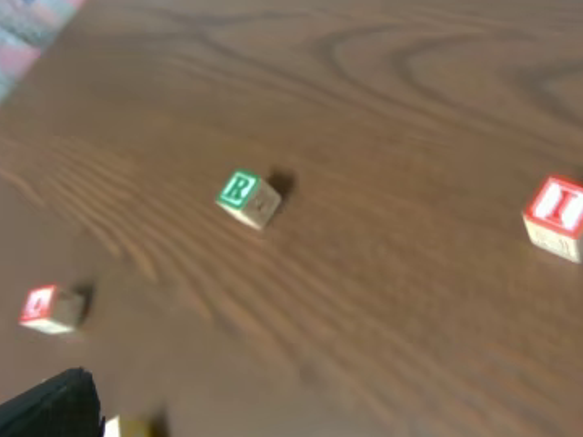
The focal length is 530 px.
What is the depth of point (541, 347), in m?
0.274
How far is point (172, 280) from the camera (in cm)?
41.8
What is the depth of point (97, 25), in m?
0.718
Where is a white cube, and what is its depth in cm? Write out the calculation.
Pixel: (54, 306)
Opposite edges: (27, 301), (79, 318)
Size in pixels = √((79 − 27)² + (318 − 301)²) = 55 px
Actual size ≈ 4.3 cm
Distance from the camera = focal length × actual size ÷ size in pixels = 530 × 4.3 ÷ 55 = 41.4 cm
